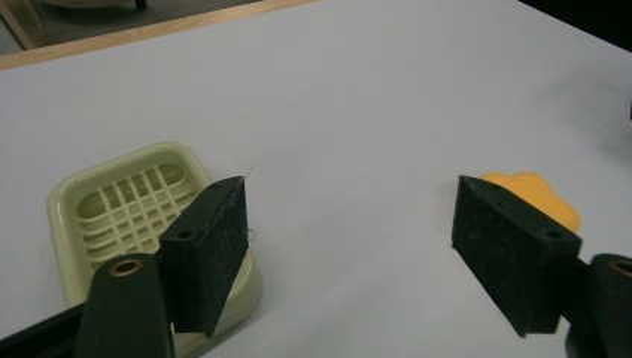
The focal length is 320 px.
### Who's closer to the camera, the dish at <127, 217> or the spot at pixel <20, 102>?
[A] the dish at <127, 217>
[B] the spot at pixel <20, 102>
A

### Who's closer to the camera, the spot at pixel <406, 164> or the spot at pixel <532, 191>?
[A] the spot at pixel <532, 191>
[B] the spot at pixel <406, 164>
A

### Who's closer to the camera, the spot at pixel <556, 319> or the spot at pixel <316, 70>?
[A] the spot at pixel <556, 319>
[B] the spot at pixel <316, 70>
A

### Who's closer to the camera, the spot at pixel <431, 82> or the spot at pixel <142, 200>?
[A] the spot at pixel <431, 82>
[B] the spot at pixel <142, 200>
B

